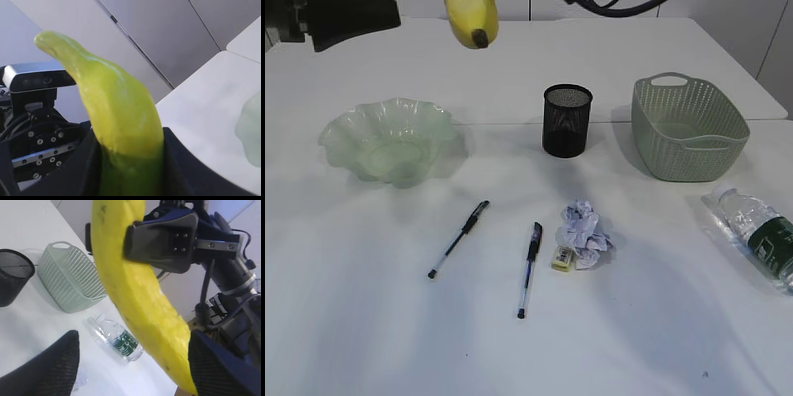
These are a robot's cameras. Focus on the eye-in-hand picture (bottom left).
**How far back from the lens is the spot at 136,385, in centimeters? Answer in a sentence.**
From the lens, the spot at 136,385 is about 58.6 centimeters away.

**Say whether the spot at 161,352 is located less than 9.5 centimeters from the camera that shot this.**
no

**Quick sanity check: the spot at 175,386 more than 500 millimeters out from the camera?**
yes

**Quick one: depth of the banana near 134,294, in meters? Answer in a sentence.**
Along the camera's viewing axis, the banana near 134,294 is 0.186 meters out.

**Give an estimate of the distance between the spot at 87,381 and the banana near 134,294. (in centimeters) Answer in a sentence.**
The spot at 87,381 and the banana near 134,294 are 37.1 centimeters apart.

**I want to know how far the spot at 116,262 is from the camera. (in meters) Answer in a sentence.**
The camera is separated from the spot at 116,262 by 0.178 meters.

